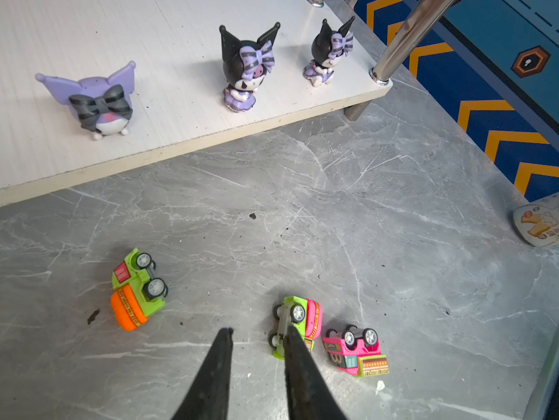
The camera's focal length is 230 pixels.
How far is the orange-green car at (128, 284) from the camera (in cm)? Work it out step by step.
Physical size ≈ 4.2 cm
Edges: (115, 268), (154, 313)
Size in the image = √((154 - 115)² + (313 - 268)²) = 60 px
Depth = focal length × physical size / size in the image = 230 × 4.2 / 60 = 16.1 cm
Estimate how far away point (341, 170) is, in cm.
32.4
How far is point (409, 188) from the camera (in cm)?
34.9
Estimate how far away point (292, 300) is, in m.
0.206
